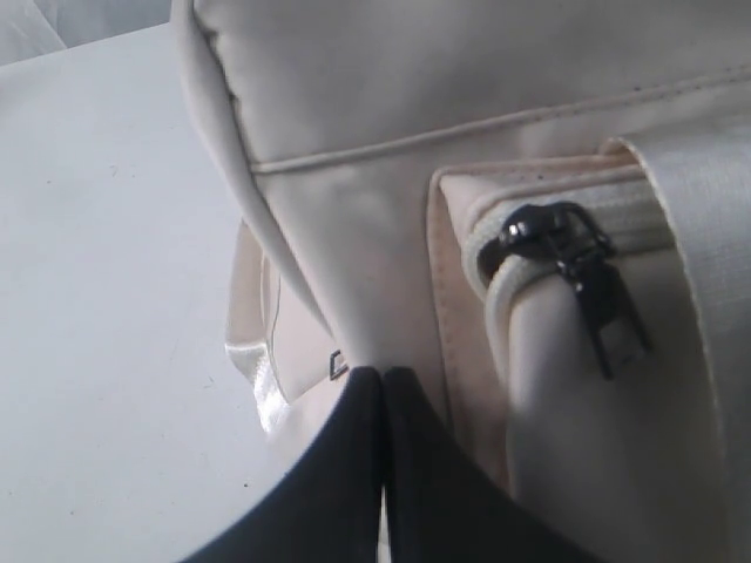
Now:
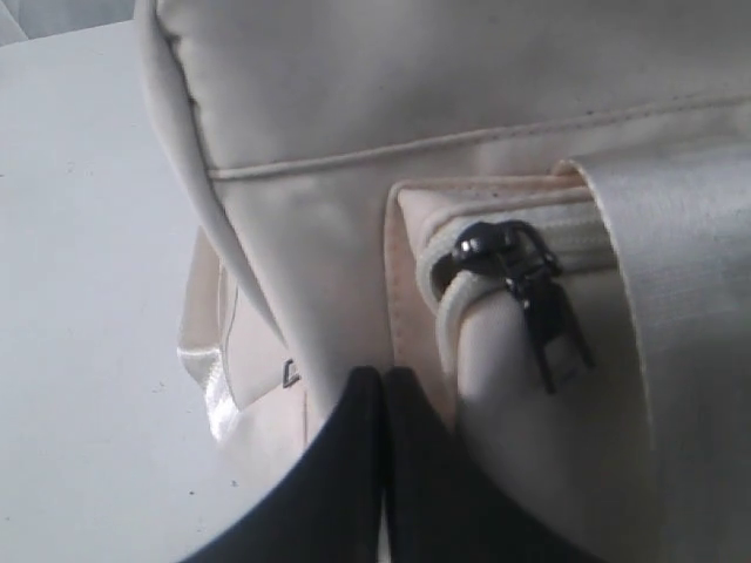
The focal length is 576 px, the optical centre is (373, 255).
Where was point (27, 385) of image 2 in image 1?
[83, 383]
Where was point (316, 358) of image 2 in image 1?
[364, 348]
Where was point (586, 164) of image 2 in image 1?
[636, 142]
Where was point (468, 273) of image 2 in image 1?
[517, 258]
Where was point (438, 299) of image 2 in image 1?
[486, 285]
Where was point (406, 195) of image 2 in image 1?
[449, 181]
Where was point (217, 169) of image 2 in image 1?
[259, 163]
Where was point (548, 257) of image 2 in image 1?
[601, 238]
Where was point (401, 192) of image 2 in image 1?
[444, 179]
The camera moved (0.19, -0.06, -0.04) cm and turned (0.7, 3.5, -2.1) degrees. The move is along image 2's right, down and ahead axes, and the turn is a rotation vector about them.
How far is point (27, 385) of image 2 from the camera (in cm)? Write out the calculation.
Same point in image 1: (83, 383)
Lens distortion: small
Corrected for the turn = (83, 383) rotated by (-0.7, -3.5, 2.1) degrees = (32, 383)
Shift in x = 32 - 27 = 5 px, too small to triangulate
Depth by eye ≈ 30.0 cm
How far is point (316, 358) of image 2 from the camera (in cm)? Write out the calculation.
Same point in image 1: (364, 348)
Lens distortion: small
Corrected for the turn = (364, 348) rotated by (-0.7, -3.5, 2.1) degrees = (325, 354)
Shift in x = 325 - 316 = 9 px, too small to triangulate
Depth by eye ≈ 12.4 cm
